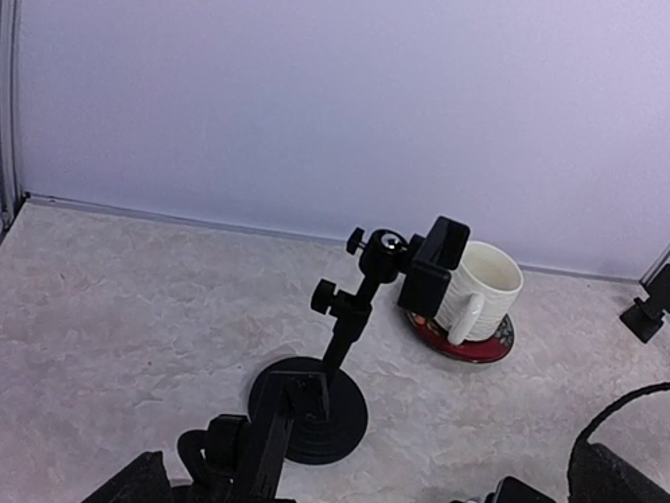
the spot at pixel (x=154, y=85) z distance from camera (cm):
49.2
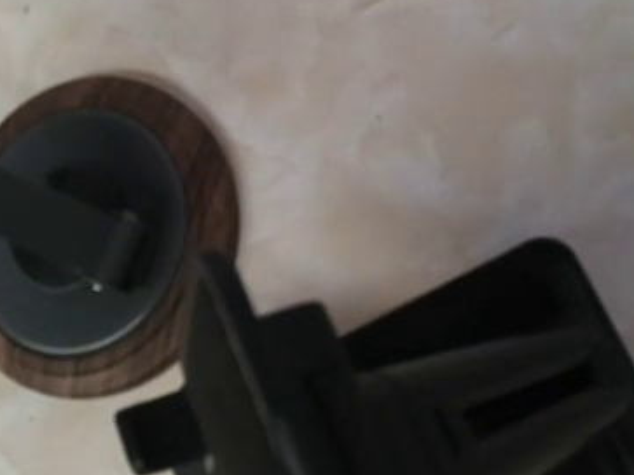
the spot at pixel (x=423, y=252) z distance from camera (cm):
22.5
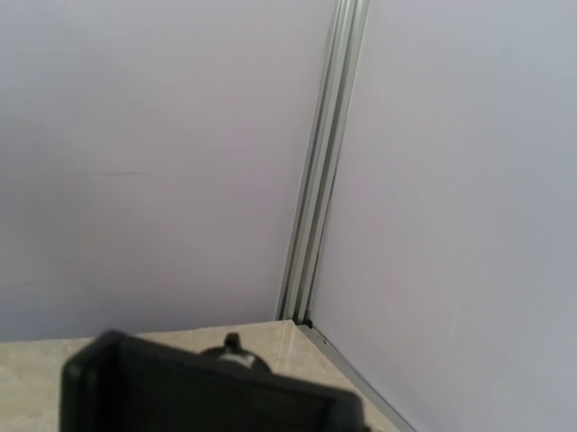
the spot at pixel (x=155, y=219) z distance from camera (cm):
52.4
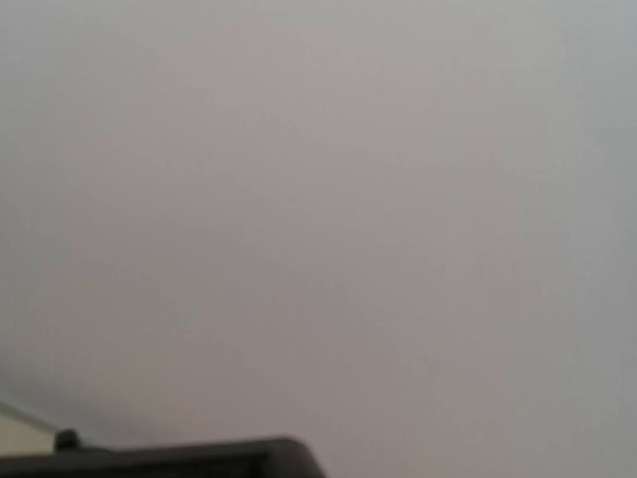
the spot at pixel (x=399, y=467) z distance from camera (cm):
51.2
